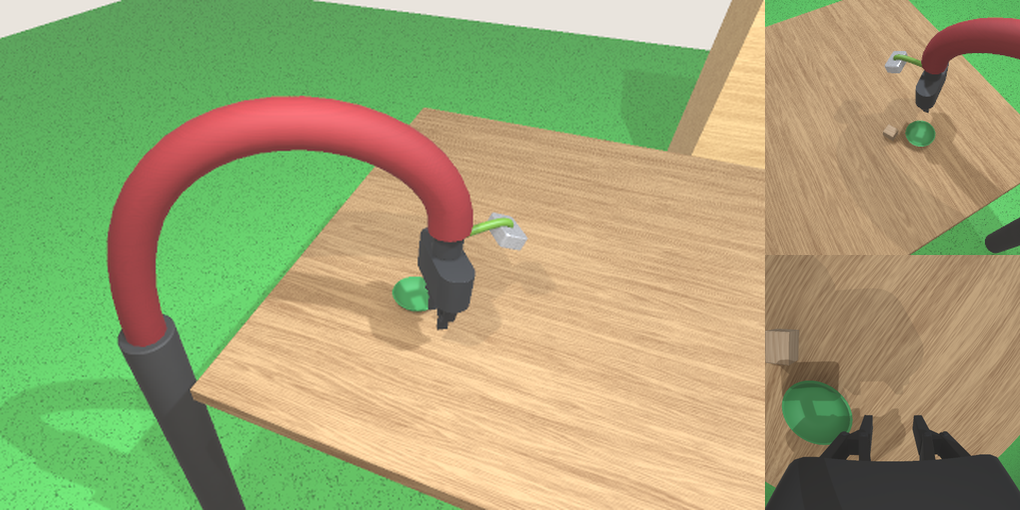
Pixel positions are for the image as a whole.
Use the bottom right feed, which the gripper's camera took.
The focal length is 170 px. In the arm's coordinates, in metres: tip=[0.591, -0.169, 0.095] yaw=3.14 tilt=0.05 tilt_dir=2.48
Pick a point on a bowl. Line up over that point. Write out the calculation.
Bowl: at (816, 412)
Spot straight below the gripper: (890, 401)
Error right in the image ≈ -0.091 m
Error up in the image ≈ -0.013 m
Image right, in the arm's axes = (cos(yaw), sin(yaw)) = (cos(3.14), sin(3.14)) = (-1.000, 0.002)
Image up, in the arm's axes = (-sin(yaw), cos(yaw)) = (-0.002, -1.000)
Move = error right · image right + error up · image up = -0.091 · (-1.000, 0.002) + (-0.013) · (-0.002, -1.000) = (0.091, 0.013) m
Target = tip + move = (0.591, -0.169) + (0.091, 0.013) = (0.682, -0.156) m
Distance to move = √(0.091² + 0.013²) = 0.092 m
Lined up before the move (within 0.02 m)? 0.092 ≥ 0.02, so no
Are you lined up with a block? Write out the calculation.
Block: at (781, 346)
Spot straight below the gripper: (890, 401)
Error right in the image ≈ -0.110 m
Error up in the image ≈ 0.073 m
Image right, in the arm's axes = (cos(yaw), sin(yaw)) = (cos(3.14), sin(3.14)) = (-1.000, 0.002)
Image up, in the arm's axes = (-sin(yaw), cos(yaw)) = (-0.002, -1.000)
Move = error right · image right + error up · image up = -0.110 · (-1.000, 0.002) + 0.073 · (-0.002, -1.000) = (0.110, -0.073) m
Target = tip + move = (0.591, -0.169) + (0.110, -0.073) = (0.701, -0.242) m
Distance to move = √(0.110² + (-0.073)²) = 0.132 m
Lined up (within 0.02 m)? 0.132 ≥ 0.02, so no
